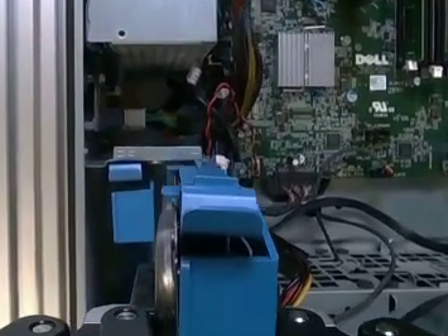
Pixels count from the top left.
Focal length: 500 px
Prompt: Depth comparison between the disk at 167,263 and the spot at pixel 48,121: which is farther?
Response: The spot at pixel 48,121

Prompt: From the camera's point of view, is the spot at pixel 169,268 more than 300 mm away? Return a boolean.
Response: False

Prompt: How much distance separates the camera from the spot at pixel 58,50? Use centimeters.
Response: 38.2 cm

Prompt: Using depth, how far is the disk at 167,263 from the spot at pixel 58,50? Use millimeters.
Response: 300 mm

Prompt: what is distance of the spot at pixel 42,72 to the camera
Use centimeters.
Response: 38.2 cm

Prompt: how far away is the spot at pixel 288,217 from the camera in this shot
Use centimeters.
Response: 40.3 cm

